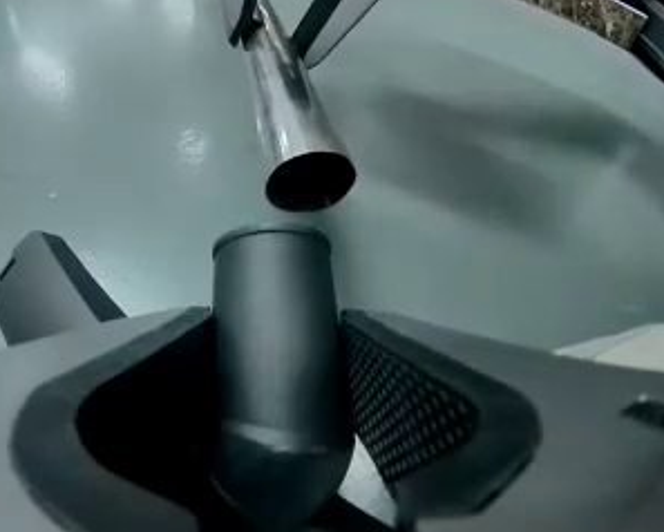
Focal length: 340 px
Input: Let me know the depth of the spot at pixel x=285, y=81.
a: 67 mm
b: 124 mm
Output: b
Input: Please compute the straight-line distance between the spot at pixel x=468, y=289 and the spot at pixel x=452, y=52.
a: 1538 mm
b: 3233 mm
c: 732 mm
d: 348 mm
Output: d
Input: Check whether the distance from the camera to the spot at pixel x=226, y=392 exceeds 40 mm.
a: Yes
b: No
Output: a
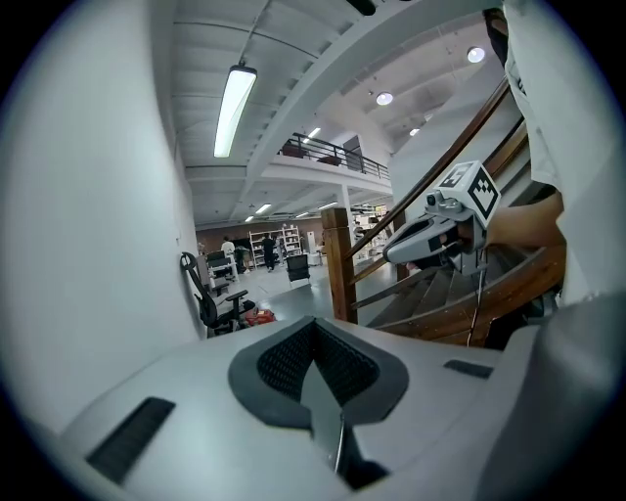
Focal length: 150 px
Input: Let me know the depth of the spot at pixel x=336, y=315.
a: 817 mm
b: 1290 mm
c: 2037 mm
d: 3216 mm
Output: b
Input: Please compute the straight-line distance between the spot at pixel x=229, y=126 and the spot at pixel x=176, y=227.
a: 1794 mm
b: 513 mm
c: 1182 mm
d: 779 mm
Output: c
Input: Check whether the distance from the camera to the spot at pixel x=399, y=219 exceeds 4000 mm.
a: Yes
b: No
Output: b
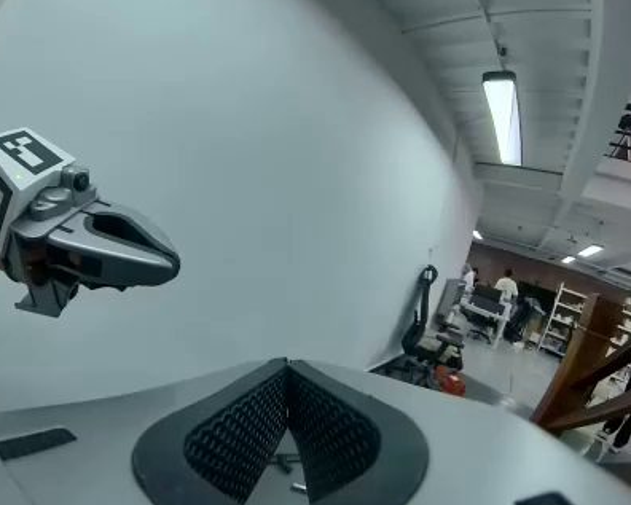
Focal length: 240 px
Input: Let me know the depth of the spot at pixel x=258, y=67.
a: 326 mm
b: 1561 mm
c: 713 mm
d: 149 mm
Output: c
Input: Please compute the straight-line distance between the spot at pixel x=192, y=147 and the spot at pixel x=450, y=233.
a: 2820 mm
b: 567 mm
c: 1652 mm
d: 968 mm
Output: a
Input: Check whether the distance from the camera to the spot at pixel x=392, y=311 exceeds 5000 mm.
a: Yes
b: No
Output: b
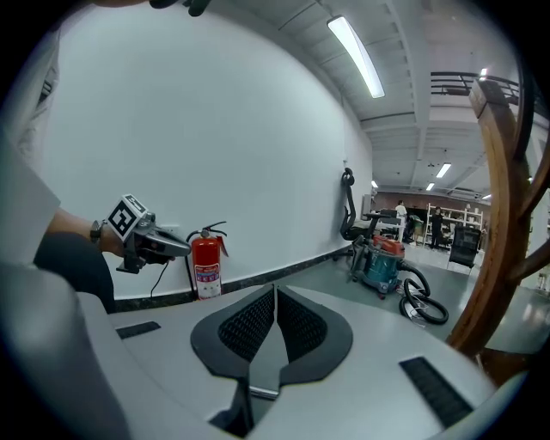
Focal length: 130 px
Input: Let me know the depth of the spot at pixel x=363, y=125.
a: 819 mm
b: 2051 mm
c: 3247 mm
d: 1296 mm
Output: b
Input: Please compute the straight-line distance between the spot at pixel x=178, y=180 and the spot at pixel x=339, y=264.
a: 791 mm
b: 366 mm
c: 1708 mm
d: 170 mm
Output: c
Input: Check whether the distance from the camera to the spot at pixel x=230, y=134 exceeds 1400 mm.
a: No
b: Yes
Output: a
